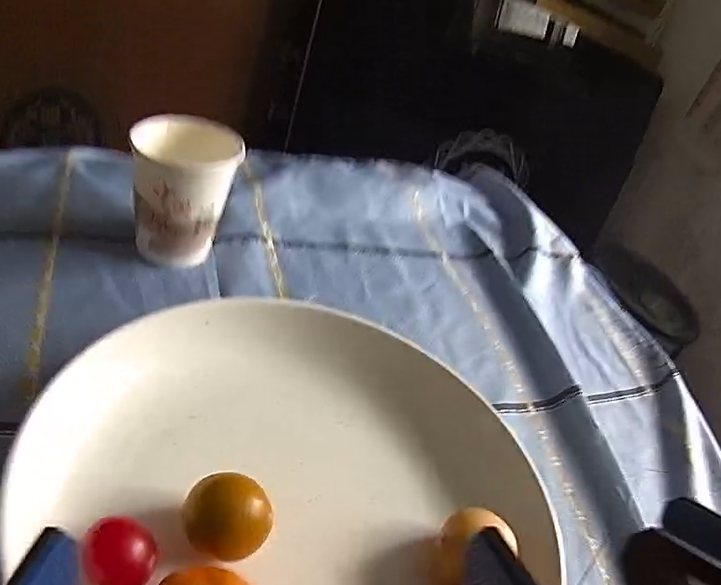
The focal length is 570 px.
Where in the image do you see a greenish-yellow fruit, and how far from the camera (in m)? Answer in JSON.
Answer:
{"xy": [228, 516], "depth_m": 0.203}

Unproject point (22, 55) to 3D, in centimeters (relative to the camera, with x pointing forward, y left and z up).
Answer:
(90.9, 62.4, 49.5)

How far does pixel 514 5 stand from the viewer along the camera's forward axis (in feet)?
3.70

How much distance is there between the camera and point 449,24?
111.2 centimetres

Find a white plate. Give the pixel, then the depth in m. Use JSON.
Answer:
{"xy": [279, 380], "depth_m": 0.307}

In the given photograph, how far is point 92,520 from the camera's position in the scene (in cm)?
20.8

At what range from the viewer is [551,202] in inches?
58.29

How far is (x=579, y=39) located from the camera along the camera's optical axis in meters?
1.23

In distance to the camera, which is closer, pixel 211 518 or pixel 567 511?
pixel 211 518

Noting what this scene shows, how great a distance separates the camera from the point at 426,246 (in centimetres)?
50.1

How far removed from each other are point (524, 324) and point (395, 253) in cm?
11.9

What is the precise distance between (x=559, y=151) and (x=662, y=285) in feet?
1.53

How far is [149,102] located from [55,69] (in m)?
0.21

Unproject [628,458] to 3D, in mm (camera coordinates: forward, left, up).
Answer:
(377, -202, -112)

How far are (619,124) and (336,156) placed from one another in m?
0.79

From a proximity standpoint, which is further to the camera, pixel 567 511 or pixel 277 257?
pixel 277 257

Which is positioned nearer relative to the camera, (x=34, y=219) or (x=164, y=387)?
(x=164, y=387)

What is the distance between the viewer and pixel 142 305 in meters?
0.34

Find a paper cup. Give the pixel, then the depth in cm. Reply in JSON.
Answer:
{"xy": [186, 189], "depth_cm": 33.2}

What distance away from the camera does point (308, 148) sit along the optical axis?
47.26 inches
